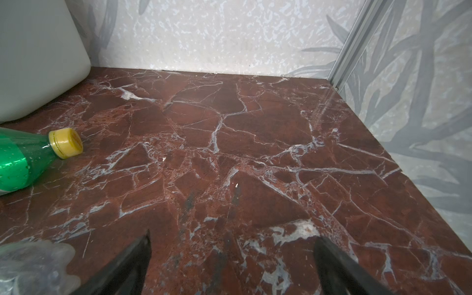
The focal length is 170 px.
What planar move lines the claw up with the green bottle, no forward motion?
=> The offset is 19.0 centimeters left and 1.3 centimeters up.
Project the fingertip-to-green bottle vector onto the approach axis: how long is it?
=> 9.6 centimeters or so.
